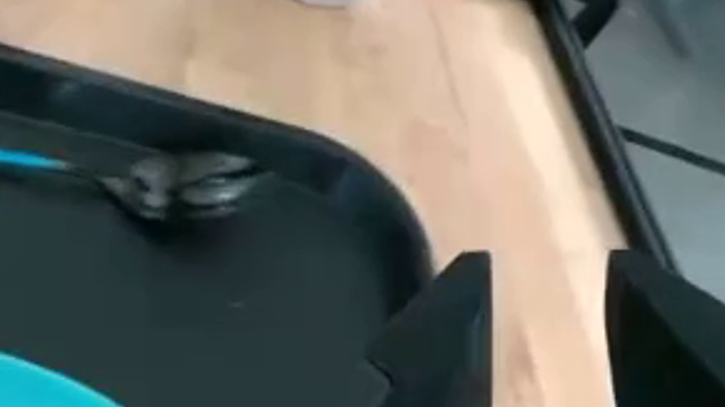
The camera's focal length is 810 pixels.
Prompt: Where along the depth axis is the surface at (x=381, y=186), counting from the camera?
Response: 0.403 m

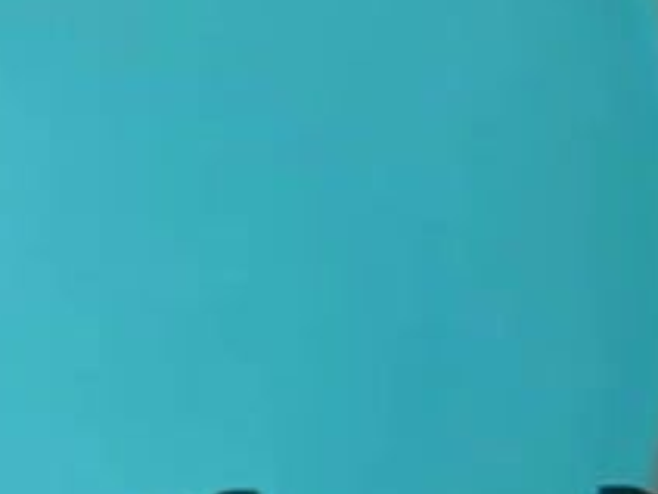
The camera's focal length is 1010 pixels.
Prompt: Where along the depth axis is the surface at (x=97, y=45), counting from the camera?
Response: 0.224 m

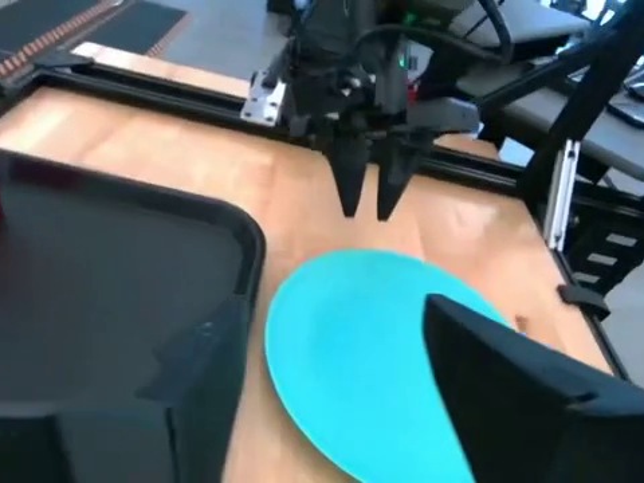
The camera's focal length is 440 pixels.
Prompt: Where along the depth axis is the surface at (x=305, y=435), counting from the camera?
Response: 0.305 m

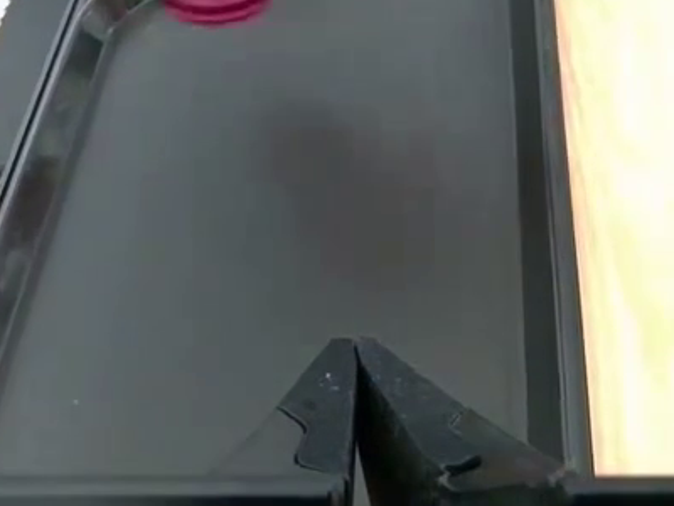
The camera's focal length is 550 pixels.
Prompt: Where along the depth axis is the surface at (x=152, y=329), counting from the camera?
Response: 0.305 m

